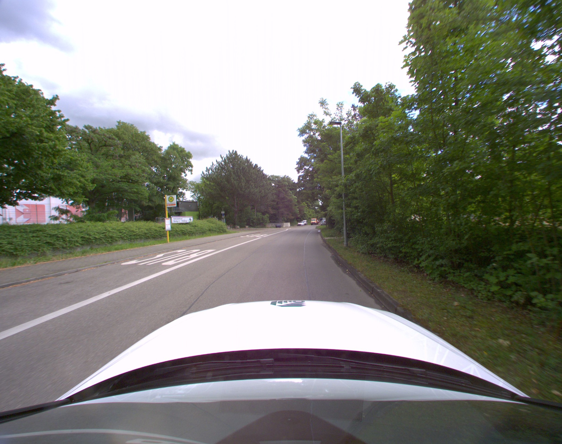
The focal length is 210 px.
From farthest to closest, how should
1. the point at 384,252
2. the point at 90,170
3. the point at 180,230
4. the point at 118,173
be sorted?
1. the point at 118,173
2. the point at 180,230
3. the point at 90,170
4. the point at 384,252

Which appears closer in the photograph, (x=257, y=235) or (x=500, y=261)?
(x=500, y=261)

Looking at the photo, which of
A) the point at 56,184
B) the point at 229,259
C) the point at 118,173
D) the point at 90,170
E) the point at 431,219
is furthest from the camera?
the point at 118,173

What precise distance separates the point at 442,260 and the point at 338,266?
2.99 m

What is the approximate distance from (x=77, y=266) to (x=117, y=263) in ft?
3.58

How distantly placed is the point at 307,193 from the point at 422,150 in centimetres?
1991

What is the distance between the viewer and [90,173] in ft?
40.1

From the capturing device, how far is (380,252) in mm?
7526

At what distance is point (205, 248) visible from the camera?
39.1ft

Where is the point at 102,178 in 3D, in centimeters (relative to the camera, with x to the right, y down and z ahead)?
(-1862, -428, 2143)

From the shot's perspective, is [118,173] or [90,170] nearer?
[90,170]

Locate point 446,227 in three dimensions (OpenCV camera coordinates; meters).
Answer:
(3.34, 0.15, 4.34)

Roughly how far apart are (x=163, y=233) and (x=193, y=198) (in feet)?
158

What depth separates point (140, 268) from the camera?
22.9 feet

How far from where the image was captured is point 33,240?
8674 mm

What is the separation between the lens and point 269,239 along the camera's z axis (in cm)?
1745

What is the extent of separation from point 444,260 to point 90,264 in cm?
1078

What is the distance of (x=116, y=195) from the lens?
93.0ft

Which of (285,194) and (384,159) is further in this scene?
(285,194)

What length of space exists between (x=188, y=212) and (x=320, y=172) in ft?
199

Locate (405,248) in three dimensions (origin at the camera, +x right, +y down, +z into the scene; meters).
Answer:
(3.31, 0.75, 5.75)

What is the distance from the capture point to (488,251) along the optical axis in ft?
12.2

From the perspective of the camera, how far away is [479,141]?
295 cm
